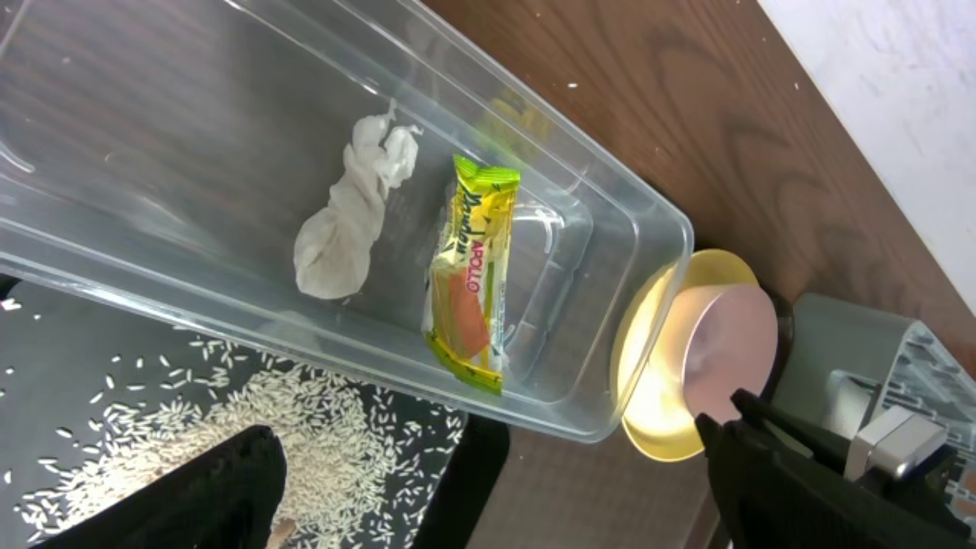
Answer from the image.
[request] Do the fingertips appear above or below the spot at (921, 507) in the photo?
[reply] The fingertips appear above the spot at (921, 507) in the photo.
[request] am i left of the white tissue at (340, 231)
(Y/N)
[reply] N
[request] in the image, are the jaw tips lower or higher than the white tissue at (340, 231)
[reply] In the image, the jaw tips appear lower than the white tissue at (340, 231).
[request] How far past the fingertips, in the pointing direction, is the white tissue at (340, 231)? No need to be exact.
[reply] Close to 0.16 m.
